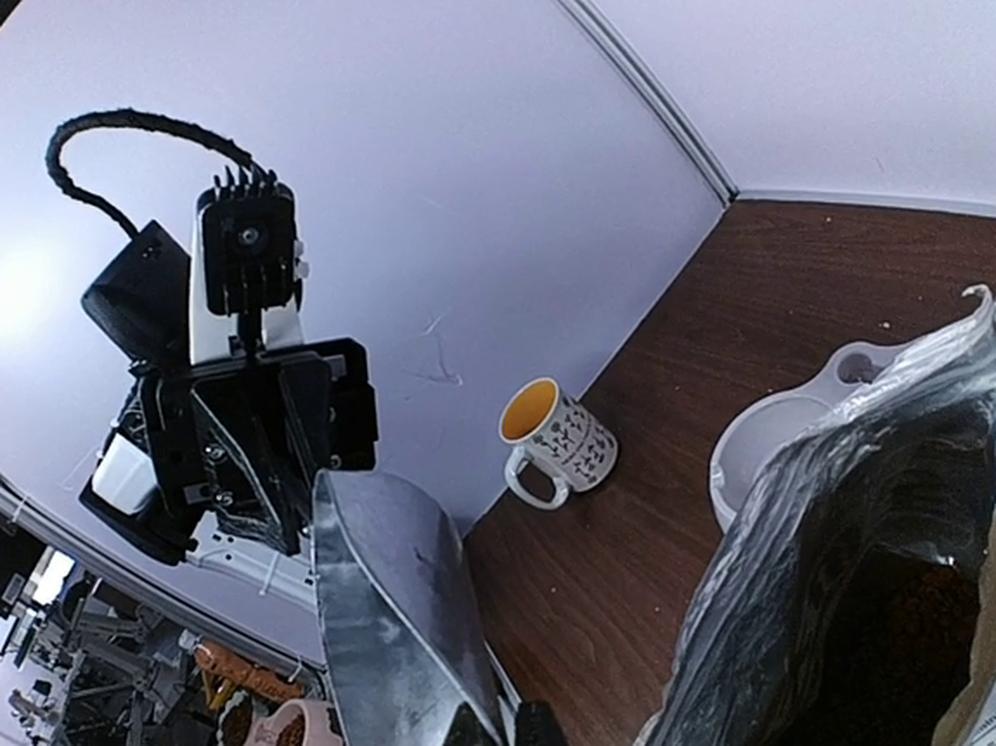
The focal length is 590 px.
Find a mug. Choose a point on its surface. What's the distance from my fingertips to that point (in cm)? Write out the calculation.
Where the fingertips would meet: pixel (506, 724), depth ≈ 9.2 cm
Mug: pixel (555, 435), depth ≈ 62.6 cm
Forward = object depth − fingertip depth = 62.6 − 9.2 = 53.4 cm
Right of the fingertips ≈ 6.0 cm
Down from the fingertips ≈ -2.8 cm
Total distance = √(forward² + right² + down²) = √(53.4² + 6.0² + (-2.8)²) = 53.8 cm
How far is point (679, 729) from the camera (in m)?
0.14
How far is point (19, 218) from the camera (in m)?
0.52
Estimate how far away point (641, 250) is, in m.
0.85
